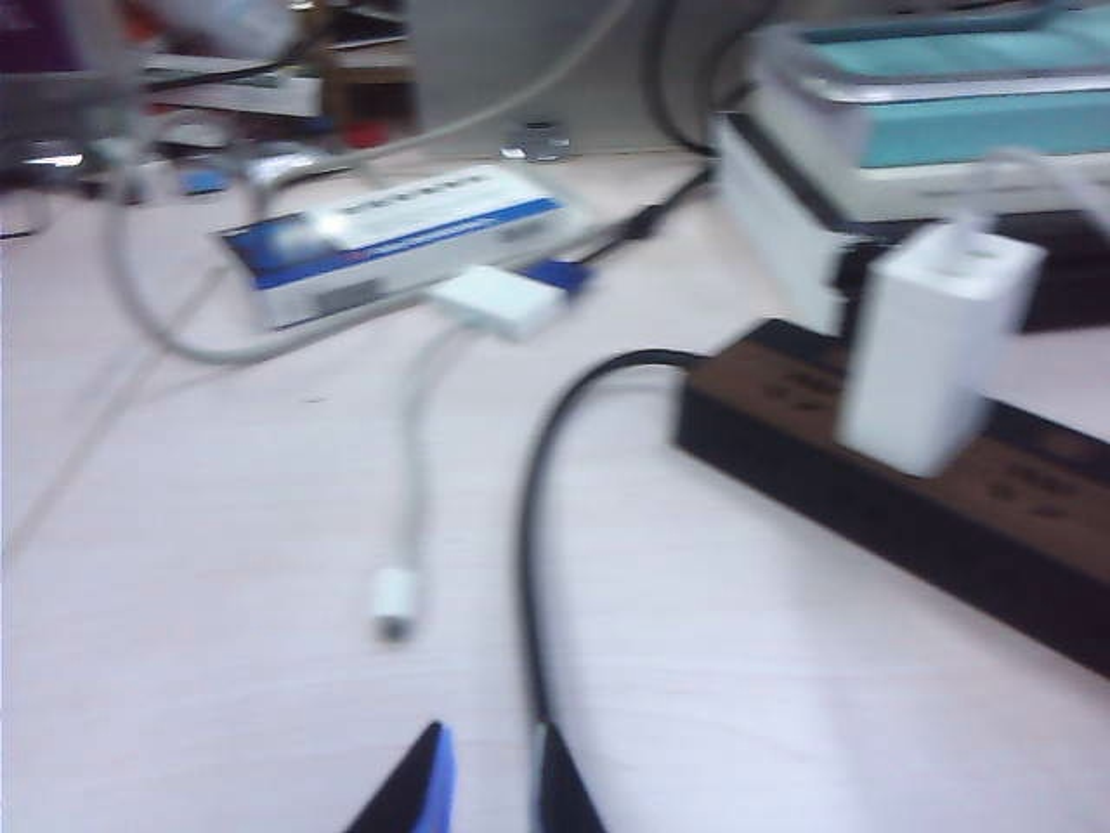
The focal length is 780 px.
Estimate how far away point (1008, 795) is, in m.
0.210
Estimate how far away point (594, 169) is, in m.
0.598
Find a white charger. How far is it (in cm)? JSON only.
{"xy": [946, 295], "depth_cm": 22.9}
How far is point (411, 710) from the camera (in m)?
0.236
